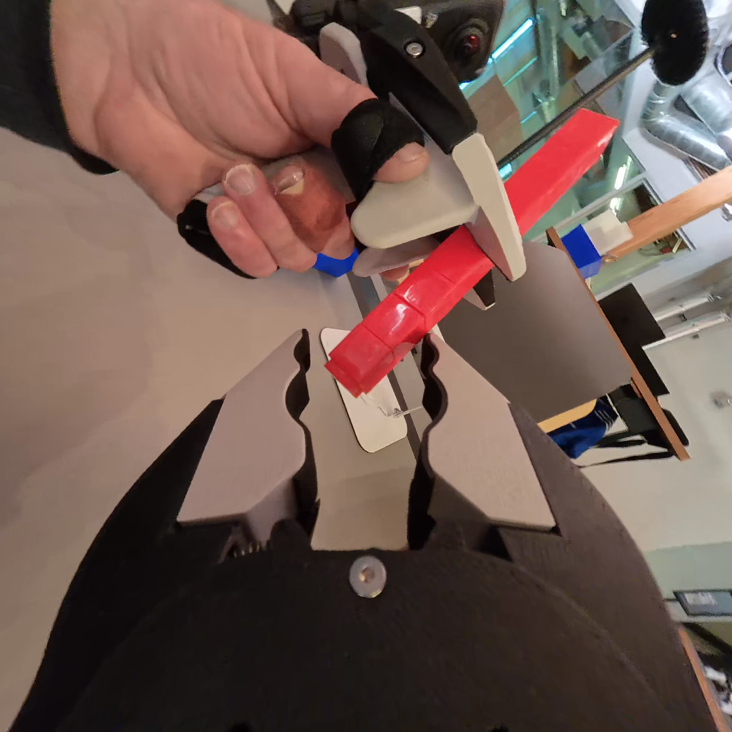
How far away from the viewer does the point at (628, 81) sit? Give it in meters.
2.78 m from the camera.
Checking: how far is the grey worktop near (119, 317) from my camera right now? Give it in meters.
I'd estimate 0.29 m.
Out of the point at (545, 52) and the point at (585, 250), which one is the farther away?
The point at (545, 52).
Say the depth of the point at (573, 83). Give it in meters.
3.61 m, roughly.
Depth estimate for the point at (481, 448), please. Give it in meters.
Around 0.08 m.
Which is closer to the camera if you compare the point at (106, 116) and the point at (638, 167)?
The point at (106, 116) is the nearer one.
